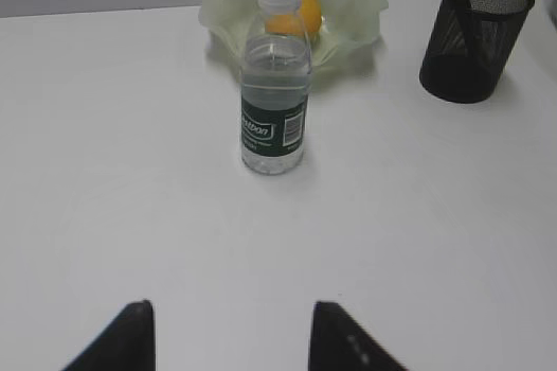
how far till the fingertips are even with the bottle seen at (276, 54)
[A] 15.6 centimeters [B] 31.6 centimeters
B
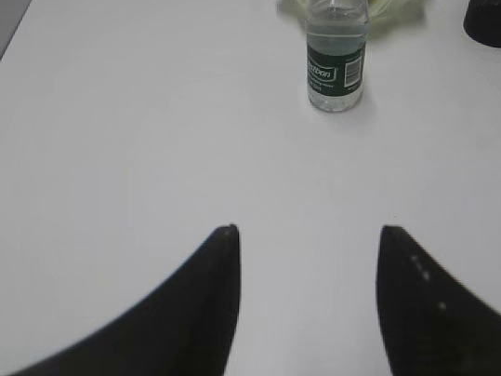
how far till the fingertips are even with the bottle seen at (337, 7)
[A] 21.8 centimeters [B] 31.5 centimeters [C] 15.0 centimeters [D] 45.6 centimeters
B
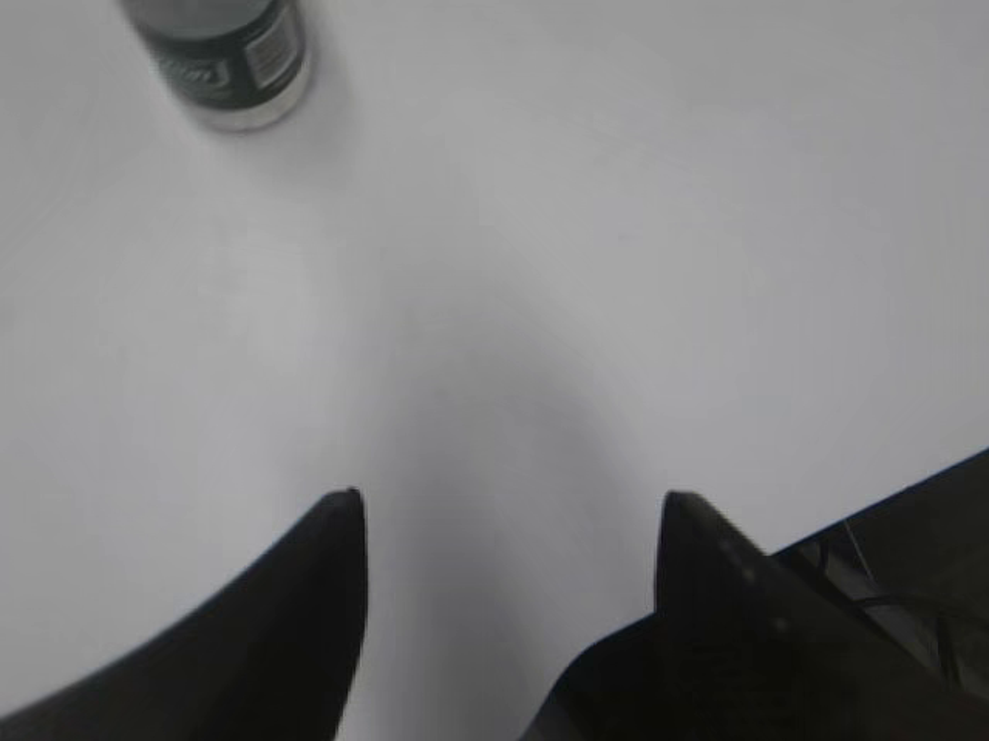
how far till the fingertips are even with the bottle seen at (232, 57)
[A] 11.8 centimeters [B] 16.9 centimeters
B
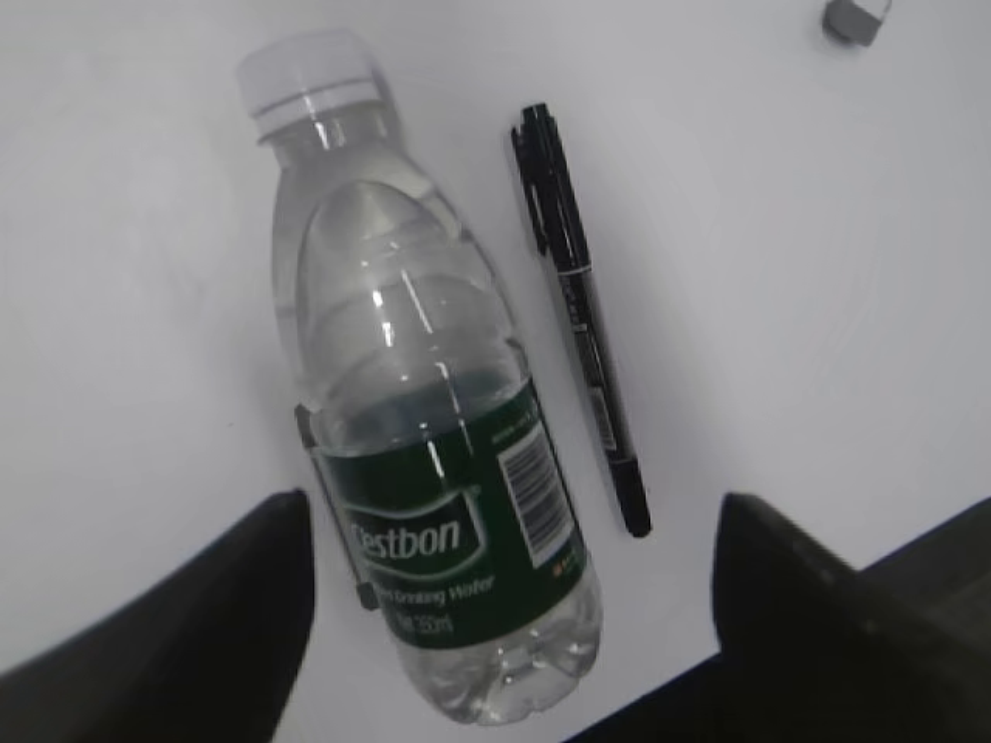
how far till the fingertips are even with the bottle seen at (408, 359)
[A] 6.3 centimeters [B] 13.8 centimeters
A
